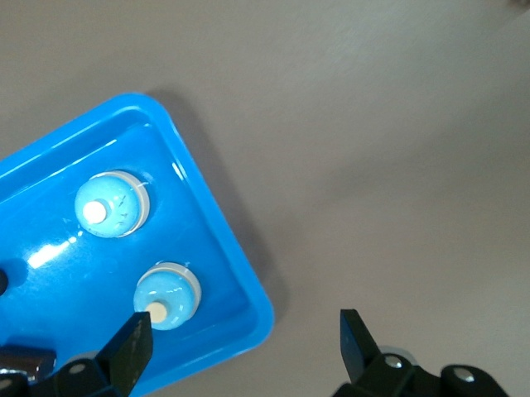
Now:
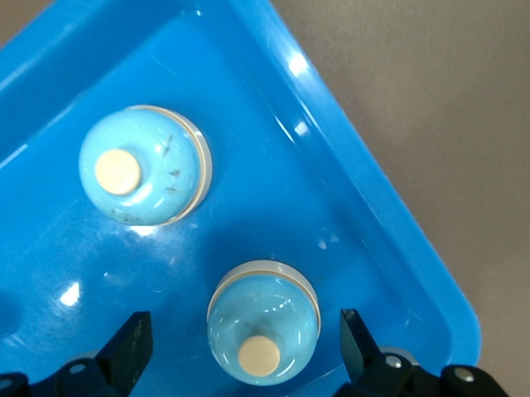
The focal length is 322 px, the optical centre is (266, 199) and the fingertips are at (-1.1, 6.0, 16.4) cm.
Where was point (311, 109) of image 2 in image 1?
[194, 188]
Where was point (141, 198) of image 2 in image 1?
[105, 225]
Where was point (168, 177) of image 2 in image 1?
[120, 216]
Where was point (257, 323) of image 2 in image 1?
[159, 296]
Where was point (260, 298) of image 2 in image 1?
[165, 284]
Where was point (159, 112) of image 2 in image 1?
[121, 176]
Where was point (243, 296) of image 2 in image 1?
[155, 282]
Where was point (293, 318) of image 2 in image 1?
[179, 296]
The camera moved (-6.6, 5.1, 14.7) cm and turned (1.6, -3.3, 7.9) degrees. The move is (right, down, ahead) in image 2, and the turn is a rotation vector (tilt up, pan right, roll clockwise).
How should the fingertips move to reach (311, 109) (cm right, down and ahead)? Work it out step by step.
In image 1: (194, 188)
Lens distortion: small
Corrected for the turn = (194, 188) rotated by (-1.6, 3.3, -7.9) degrees = (213, 206)
Disparity in x = 213 - 311 = -98 px
Pixels from centre = 213 - 266 = -53 px
Depth = (focal length × move right - pixels from centre × move ahead) / disparity = (322 × (-6.6) - (-53) × 14.7) / (-98) = (-2125.2 - (-779.1)) / (-98) = -1346.1 / (-98) = 13.7 cm
Right of the camera = (x - centre x) × depth / focal length = (311 - 266) × 13.7 / 322 = 1.9 cm
Down from the camera = (y - centre y) × depth / focal length = (109 - 199) × 13.7 / 322 = -3.8 cm
Offset = (right, down, depth) - fingertips = (1.9, -3.8, 13.7) - (-1.1, 6.0, 16.4) = (3.0, -9.8, -2.7) cm
If I closed now, would that point be between the fingertips? no
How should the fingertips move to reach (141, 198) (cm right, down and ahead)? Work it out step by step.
In image 1: (105, 225)
Lens distortion: small
Corrected for the turn = (105, 225) rotated by (-1.6, 3.3, -7.9) degrees = (133, 253)
Disparity in y = 253 - 198 = 55 px
Pixels from centre = 253 - 199 = 54 px
Depth = (focal length × move down - pixels from centre × move ahead) / disparity = (322 × 5.1 - 54 × 14.7) / 55 = (1642.2 - 793.8) / 55 = 848.4 / 55 = 15.4 cm
Right of the camera = (x - centre x) × depth / focal length = (141 - 266) × 15.4 / 322 = -6.0 cm
Down from the camera = (y - centre y) × depth / focal length = (198 - 199) × 15.4 / 322 = 0.0 cm
Offset = (right, down, depth) - fingertips = (-6.0, 0.0, 15.4) - (-1.1, 6.0, 16.4) = (-4.9, -6.0, -1.0) cm
If I closed now, would that point be between the fingertips? no
